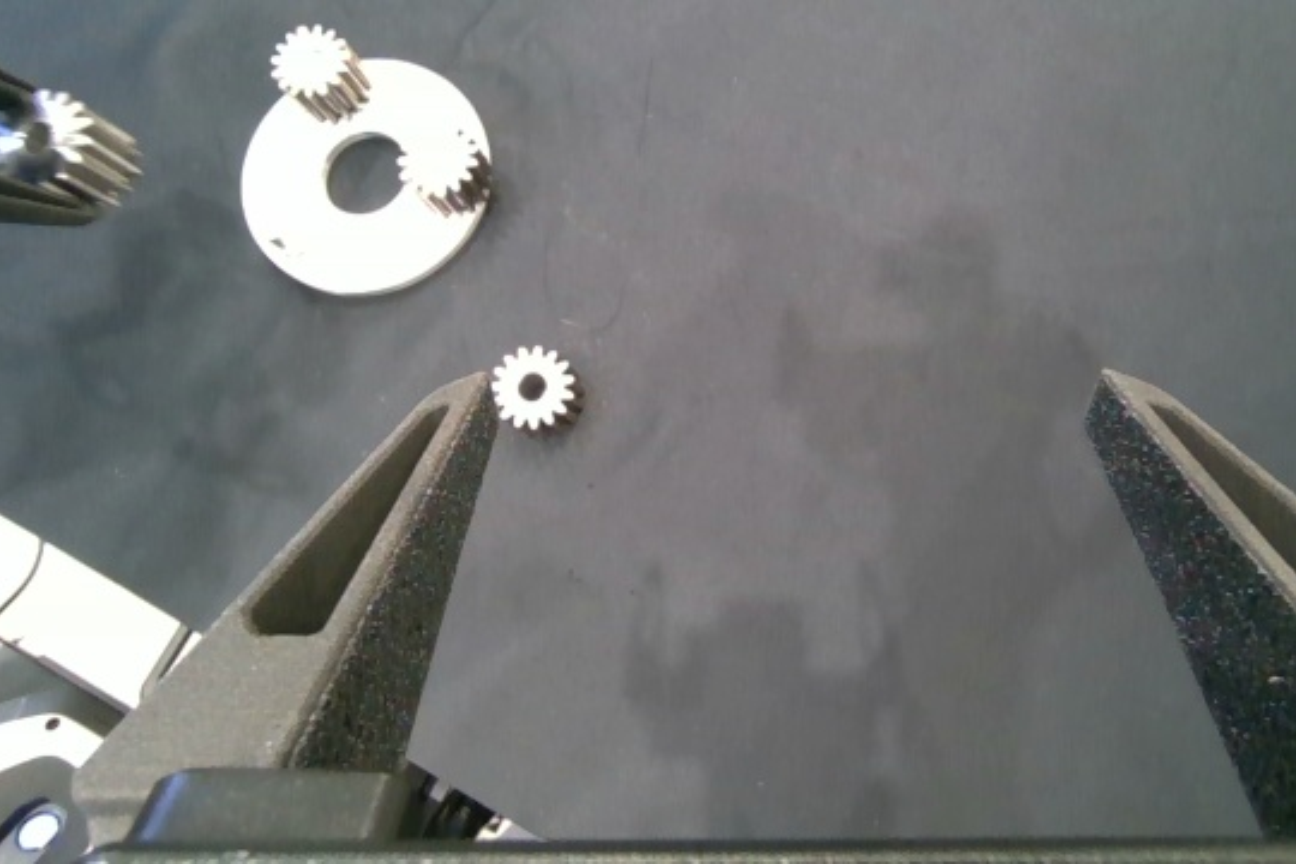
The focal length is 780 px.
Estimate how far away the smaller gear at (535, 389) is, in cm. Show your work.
True size ≈ 4.4 cm
Edge pixels: (523, 348), (548, 430)
Size in pixels = √((548 - 523)² + (430 - 348)²) = 86 px
Distance from the camera = focal length · true size / size in pixels = 780 · 4.4 / 86 = 39.9 cm
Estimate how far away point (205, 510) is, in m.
0.408
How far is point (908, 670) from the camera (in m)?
0.380
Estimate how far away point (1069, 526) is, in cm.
38.9
